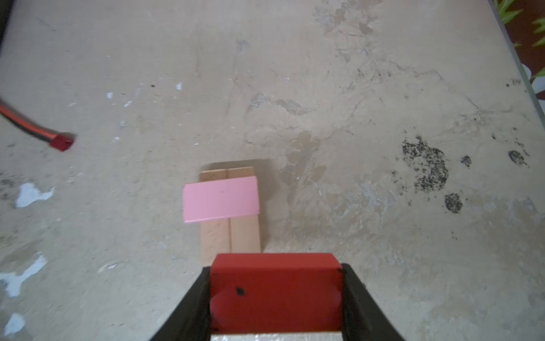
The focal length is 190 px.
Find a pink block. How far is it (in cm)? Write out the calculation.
Pixel: (220, 199)
Endpoints: (183, 203), (258, 195)
Apparent size = √((258 − 183)² + (203 − 195)²) = 75 px
Real size ≈ 5.9 cm
Depth = focal length × real size / apparent size = 190 × 5.9 / 75 = 14.9 cm
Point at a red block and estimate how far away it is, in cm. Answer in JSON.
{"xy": [273, 293], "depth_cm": 8.4}
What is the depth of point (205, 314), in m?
0.08
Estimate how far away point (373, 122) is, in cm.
21.1
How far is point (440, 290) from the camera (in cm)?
17.5
